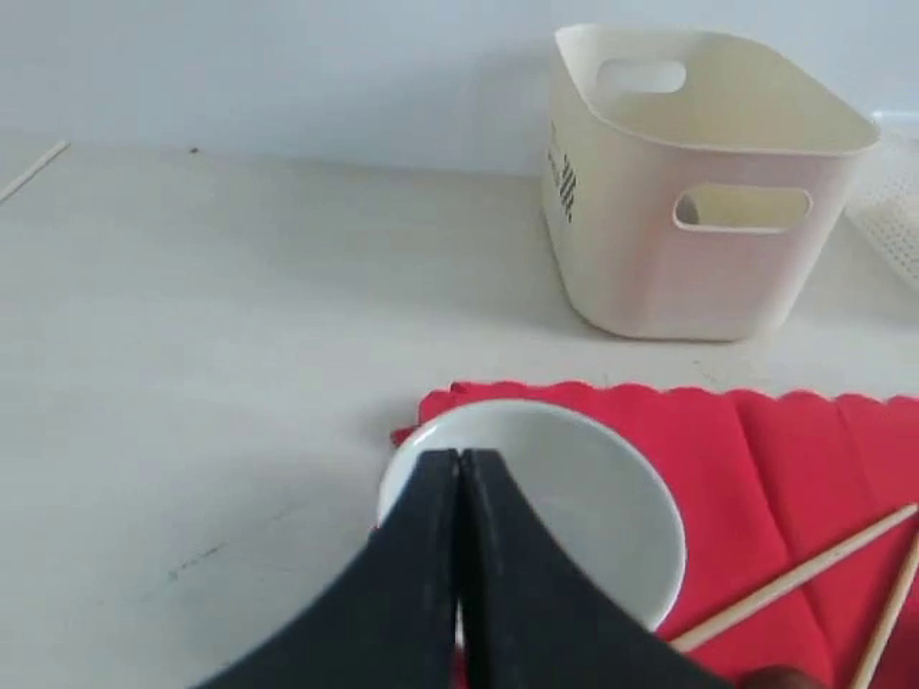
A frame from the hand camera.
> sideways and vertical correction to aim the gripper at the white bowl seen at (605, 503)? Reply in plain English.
You'd go 6.8 centimetres right and 13.1 centimetres down.
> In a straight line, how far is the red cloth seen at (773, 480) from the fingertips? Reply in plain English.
The gap is 31.8 centimetres.
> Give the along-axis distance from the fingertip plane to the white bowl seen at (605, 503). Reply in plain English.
18.3 centimetres forward.
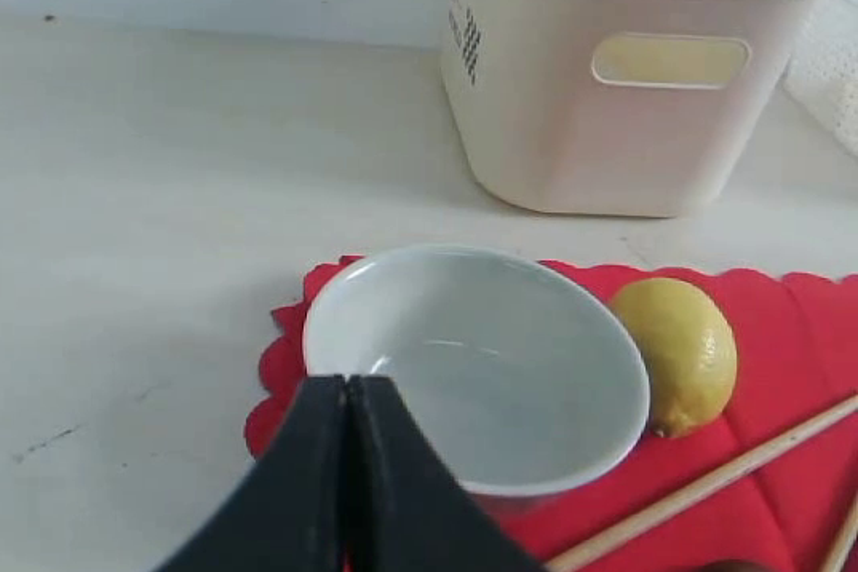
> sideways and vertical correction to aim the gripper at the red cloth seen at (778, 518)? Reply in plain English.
You'd go 15.8 centimetres right and 13.2 centimetres down.
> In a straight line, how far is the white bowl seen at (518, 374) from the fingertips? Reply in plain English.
The gap is 23.1 centimetres.
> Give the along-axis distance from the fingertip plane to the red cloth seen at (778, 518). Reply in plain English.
13.5 centimetres forward.
